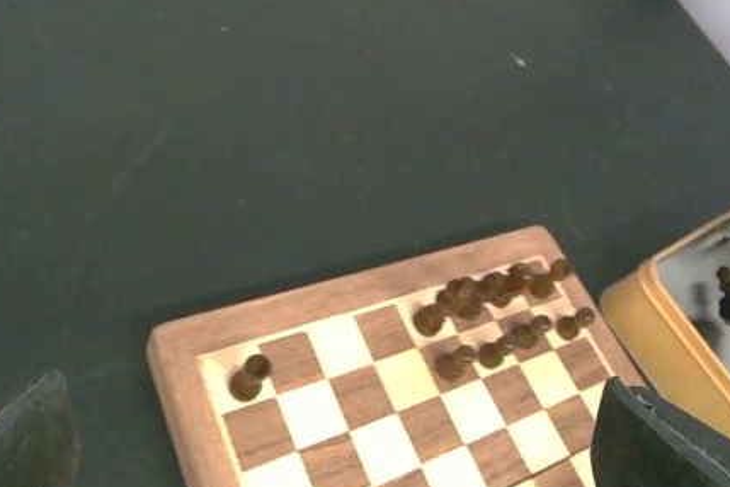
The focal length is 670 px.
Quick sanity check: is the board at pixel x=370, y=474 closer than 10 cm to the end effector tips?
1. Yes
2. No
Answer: 2.
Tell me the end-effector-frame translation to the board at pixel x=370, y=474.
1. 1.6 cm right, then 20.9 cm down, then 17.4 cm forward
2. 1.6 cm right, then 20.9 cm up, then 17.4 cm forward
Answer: 1.
